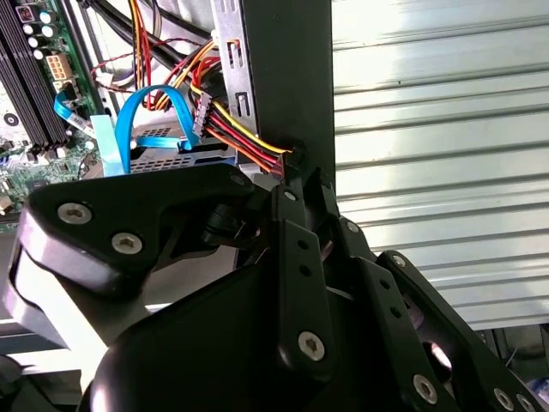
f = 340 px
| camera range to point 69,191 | 74 millimetres |
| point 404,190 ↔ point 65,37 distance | 357 millimetres |
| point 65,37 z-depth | 275 millimetres |
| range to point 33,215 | 66 millimetres |
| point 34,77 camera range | 284 millimetres |
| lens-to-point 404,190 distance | 382 millimetres |
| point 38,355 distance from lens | 508 millimetres |
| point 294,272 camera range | 81 millimetres |
